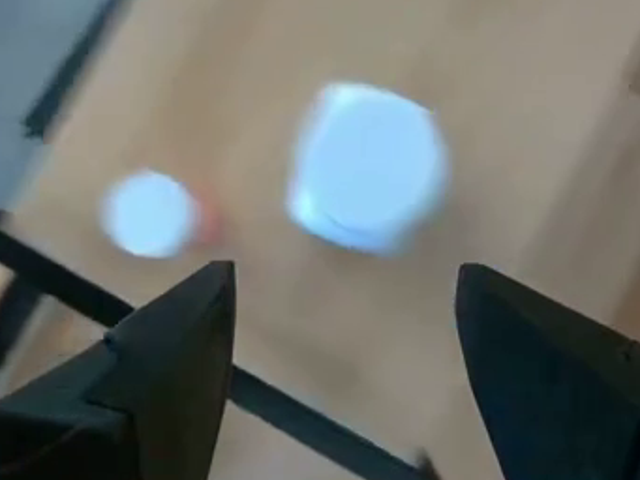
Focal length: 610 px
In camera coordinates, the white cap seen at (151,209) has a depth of 7.4 inches.
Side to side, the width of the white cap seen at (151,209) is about 1.1 inches.
